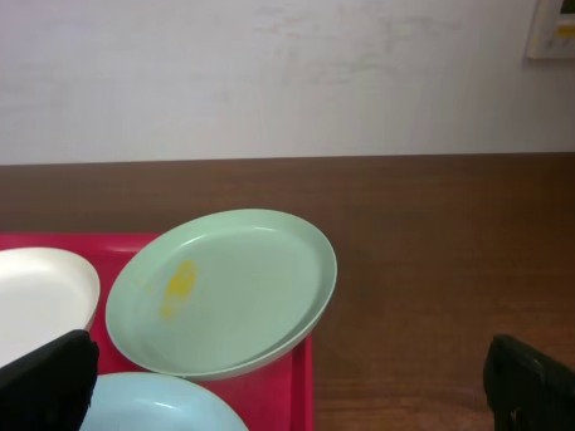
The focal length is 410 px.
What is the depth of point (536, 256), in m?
0.40
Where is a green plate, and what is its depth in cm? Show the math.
Pixel: (220, 293)
Opposite edges: (110, 332), (335, 257)
Size in the image = √((335 − 110)² + (332 − 257)²) = 237 px
Physical size ≈ 18.4 cm
Distance from the camera = focal length × physical size / size in the image = 410 × 18.4 / 237 = 31.8 cm
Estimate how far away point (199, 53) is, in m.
0.56
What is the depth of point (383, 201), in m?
0.51
